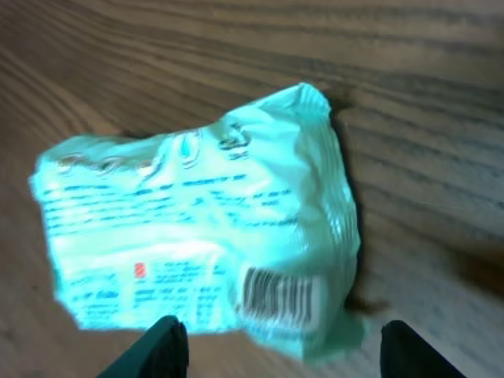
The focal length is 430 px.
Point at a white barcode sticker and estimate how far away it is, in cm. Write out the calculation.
Position in the image: (278, 297)
Opposite edges: (276, 329), (284, 274)
Apparent span = √((284 - 276)² + (329 - 274)²) = 56 px
Physical span ≈ 1.6 cm
Distance = focal length × physical span / apparent span = 430 × 1.6 / 56 = 12.3 cm
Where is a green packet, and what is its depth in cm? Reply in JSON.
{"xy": [200, 217], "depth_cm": 12.8}
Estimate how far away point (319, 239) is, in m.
0.114
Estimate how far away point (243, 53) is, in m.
0.144
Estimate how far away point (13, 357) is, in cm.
26.4
